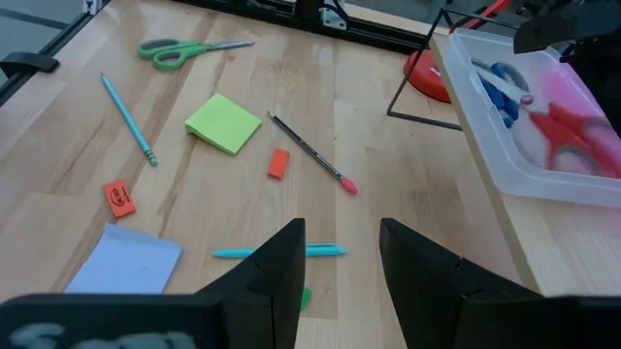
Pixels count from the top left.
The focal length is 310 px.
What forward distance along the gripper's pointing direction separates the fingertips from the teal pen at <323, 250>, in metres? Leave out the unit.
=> 0.201
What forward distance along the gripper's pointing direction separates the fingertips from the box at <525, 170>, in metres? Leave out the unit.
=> 0.127
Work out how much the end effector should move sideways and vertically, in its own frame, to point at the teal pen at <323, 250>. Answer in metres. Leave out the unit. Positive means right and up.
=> [0.003, -0.144]
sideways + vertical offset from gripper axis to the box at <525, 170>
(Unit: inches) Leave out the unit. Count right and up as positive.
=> [6.0, -0.9]
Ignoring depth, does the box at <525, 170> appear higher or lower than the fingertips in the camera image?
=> higher
